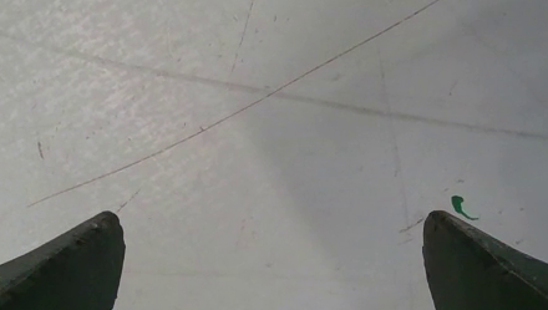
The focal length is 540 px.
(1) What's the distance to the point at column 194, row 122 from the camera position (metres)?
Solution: roughly 0.197 metres
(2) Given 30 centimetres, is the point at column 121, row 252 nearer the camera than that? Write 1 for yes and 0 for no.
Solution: 1
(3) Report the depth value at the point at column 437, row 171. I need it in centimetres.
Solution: roughly 18.9 centimetres
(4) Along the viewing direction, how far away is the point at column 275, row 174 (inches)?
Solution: roughly 7.8 inches
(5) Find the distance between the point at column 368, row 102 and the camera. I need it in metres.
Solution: roughly 0.184 metres
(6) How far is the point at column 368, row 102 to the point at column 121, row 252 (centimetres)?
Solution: roughly 9.4 centimetres
